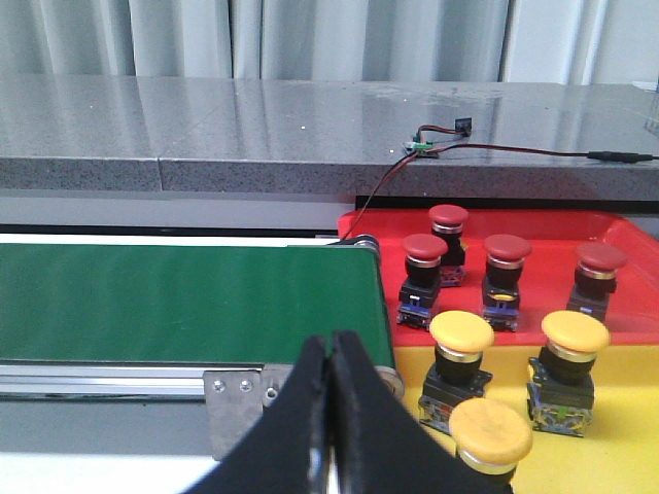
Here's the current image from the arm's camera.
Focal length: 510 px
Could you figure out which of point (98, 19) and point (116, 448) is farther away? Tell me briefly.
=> Point (98, 19) is more distant.
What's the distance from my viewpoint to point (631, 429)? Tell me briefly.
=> Somewhere near 334mm.
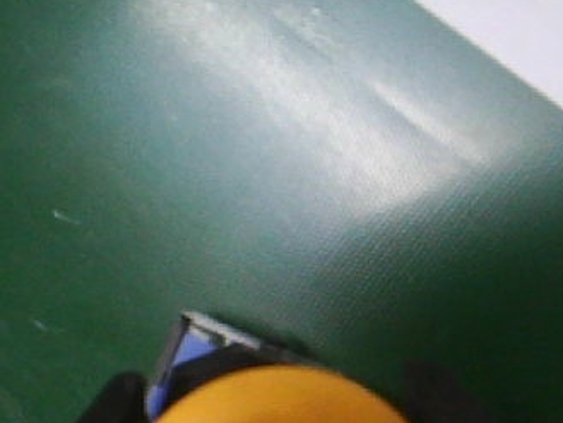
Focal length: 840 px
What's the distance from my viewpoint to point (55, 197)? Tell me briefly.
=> Somewhere near 177mm.
